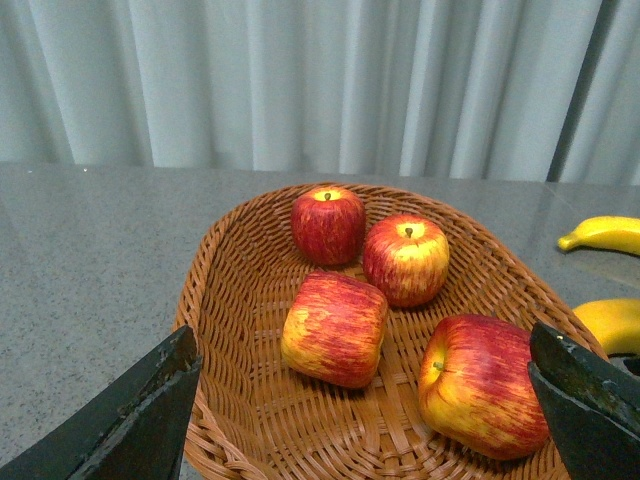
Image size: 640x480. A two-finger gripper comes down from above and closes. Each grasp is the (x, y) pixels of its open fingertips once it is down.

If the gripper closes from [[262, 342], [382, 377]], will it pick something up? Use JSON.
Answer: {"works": false, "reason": "slips"}

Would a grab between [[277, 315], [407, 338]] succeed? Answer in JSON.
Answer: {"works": true}

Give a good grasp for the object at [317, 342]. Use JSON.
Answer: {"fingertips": [[266, 320], [411, 336]]}

